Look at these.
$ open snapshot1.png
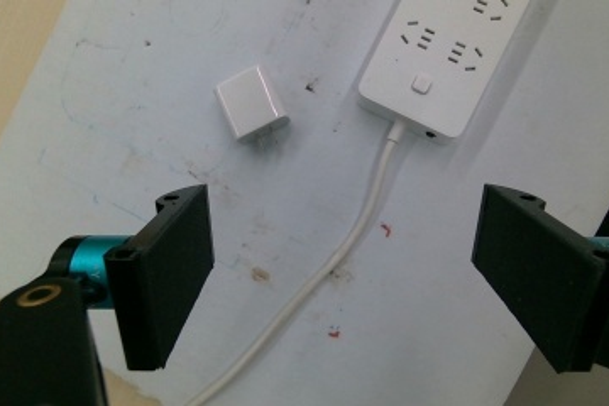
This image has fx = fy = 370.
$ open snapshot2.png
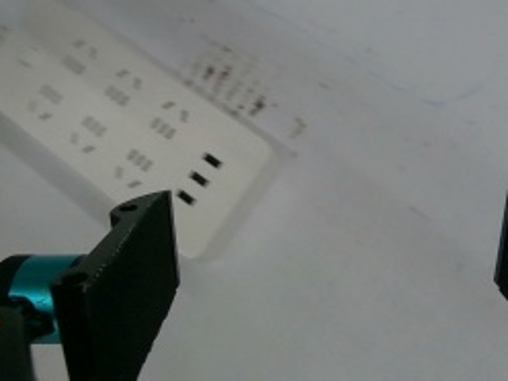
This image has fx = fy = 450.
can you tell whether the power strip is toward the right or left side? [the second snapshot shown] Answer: left
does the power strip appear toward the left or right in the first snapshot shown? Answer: right
